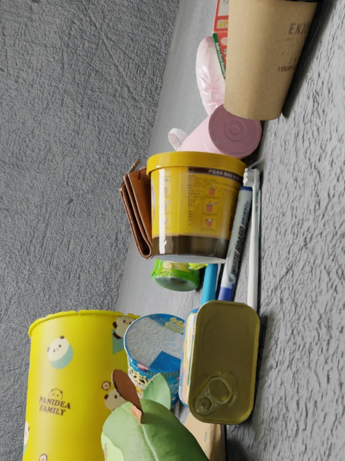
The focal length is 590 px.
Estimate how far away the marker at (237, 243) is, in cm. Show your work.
Edges: (248, 186), (225, 300)
Physical span across the line of sight ≈ 12.8 cm
Span in the image = √((248 - 225)² + (300 - 186)²) = 116 px
Distance from the camera = focal length × physical span / span in the image = 590 × 12.8 / 116 = 65.1 cm
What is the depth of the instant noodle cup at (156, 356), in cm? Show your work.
Edges: (178, 317), (171, 407)
Physical span across the line of sight ≈ 12.0 cm
Span in the image = √((178 - 171)² + (407 - 317)²) = 90 px
Distance from the camera = focal length × physical span / span in the image = 590 × 12.0 / 90 = 78.7 cm
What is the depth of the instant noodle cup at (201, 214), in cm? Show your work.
Edges: (196, 151), (196, 262)
Physical span across the line of sight ≈ 13.0 cm
Span in the image = 262 - 151 = 111 px
Distance from the camera = focal length × physical span / span in the image = 590 × 13.0 / 111 = 69.1 cm
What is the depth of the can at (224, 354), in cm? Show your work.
Edges: (224, 301), (214, 424)
Physical span across the line of sight ≈ 11.2 cm
Span in the image = √((224 - 214)² + (424 - 301)²) = 123 px
Distance from the camera = focal length × physical span / span in the image = 590 × 11.2 / 123 = 53.7 cm
